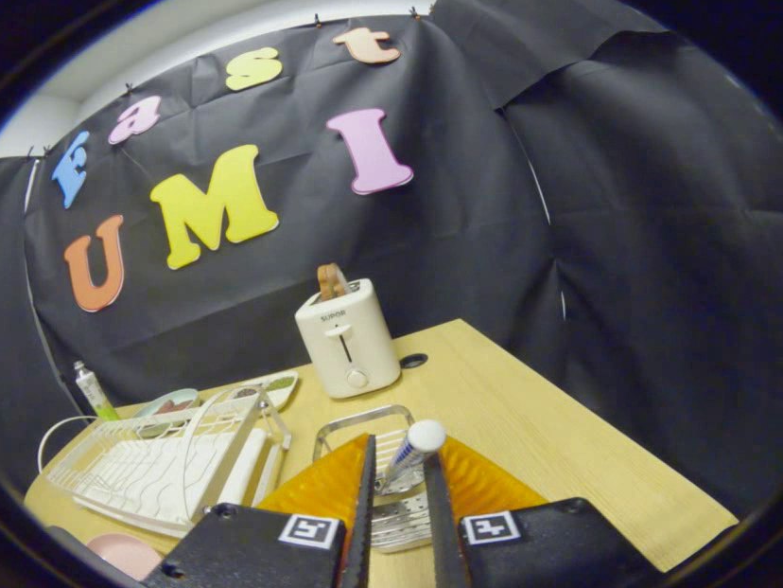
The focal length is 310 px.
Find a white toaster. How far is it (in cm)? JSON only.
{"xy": [340, 324], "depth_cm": 41.1}
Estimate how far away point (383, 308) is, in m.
0.757
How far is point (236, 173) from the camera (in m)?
0.612
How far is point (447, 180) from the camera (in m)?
0.714
